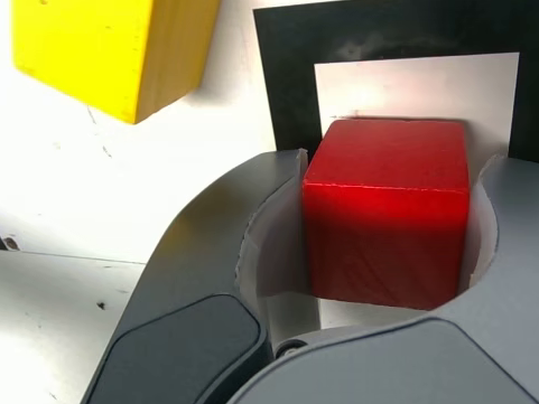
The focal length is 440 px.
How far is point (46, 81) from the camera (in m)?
0.12
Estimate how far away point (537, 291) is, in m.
0.07
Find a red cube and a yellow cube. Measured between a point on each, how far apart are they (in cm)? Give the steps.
Red cube: pixel (389, 207), depth ≈ 10.4 cm
Yellow cube: pixel (111, 17), depth ≈ 10.9 cm
Gap in the image plane ≈ 8.4 cm
Depth gap = 10.9 - 10.4 = 0.5 cm
Distance = sqrt(gap in the image plane^2 + depth gap^2) = sqrt(8.4^2 + 0.5^2) = 8.4 cm
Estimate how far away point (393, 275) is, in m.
0.11
